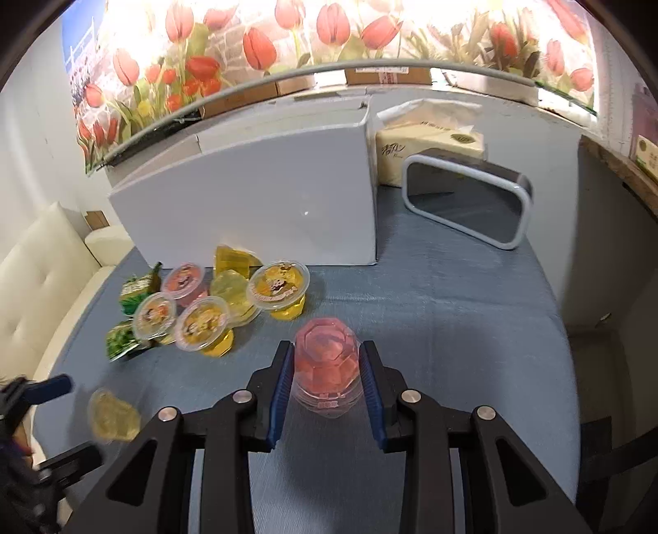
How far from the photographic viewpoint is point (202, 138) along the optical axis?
33.5 centimetres

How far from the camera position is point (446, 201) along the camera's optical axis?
8.76 inches

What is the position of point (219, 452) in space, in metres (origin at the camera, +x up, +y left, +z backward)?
(-0.044, 0.027, -0.051)

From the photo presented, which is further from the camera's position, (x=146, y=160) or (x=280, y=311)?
(x=146, y=160)

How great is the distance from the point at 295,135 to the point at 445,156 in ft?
0.516

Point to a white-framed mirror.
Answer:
[464,201]

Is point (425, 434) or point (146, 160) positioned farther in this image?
point (146, 160)

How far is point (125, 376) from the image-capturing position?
0.171m

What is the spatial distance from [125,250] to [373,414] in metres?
1.063

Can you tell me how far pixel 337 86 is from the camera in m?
0.439

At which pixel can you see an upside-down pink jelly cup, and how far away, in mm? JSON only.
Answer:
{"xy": [326, 362], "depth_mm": 114}

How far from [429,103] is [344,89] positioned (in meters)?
0.232

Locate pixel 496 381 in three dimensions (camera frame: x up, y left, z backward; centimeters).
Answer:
(-6.3, -11.1, -12.7)

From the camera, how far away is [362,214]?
0.180 m

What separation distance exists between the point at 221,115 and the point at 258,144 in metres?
0.455

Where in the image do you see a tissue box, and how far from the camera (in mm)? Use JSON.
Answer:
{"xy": [427, 143], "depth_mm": 240}

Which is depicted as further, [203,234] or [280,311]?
[203,234]

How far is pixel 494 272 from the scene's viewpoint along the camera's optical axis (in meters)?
0.187

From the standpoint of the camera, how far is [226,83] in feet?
1.190

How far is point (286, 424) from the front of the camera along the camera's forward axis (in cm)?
13.6
